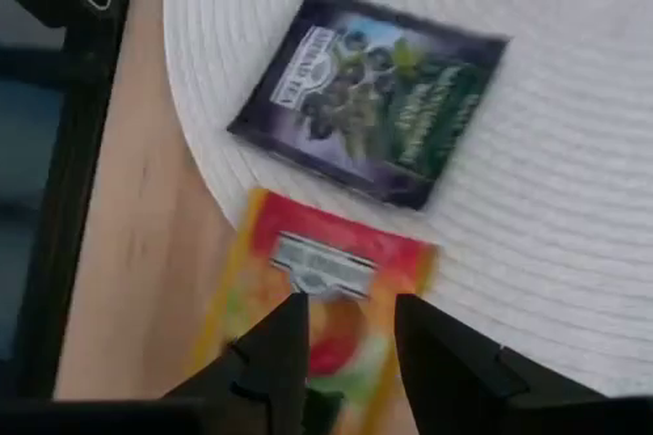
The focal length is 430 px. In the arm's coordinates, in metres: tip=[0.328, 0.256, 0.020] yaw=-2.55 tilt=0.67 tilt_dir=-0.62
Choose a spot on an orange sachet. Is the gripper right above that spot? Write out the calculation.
Orange sachet: pixel (317, 295)
Spot straight below the gripper: (370, 314)
Offset right in the image: about -0.015 m
Offset up in the image: about 0.006 m
Image right, in the arm's axes = (cos(yaw), sin(yaw)) = (cos(-2.55), sin(-2.55)) = (-0.830, -0.558)
Image up, in the arm's axes = (-sin(yaw), cos(yaw)) = (0.558, -0.830)
Move = offset right * image right + offset up * image up = -0.015 * (-0.830, -0.558) + 0.006 * (0.558, -0.830) = (0.016, 0.003) m
New position = tip + move = (0.328, 0.256) + (0.016, 0.003) = (0.344, 0.259) m
Distance to move = sqrt(0.016^2 + 0.003^2) = 0.016 m
Lined up (within 0.02 m)? 0.016 < 0.02, so yes
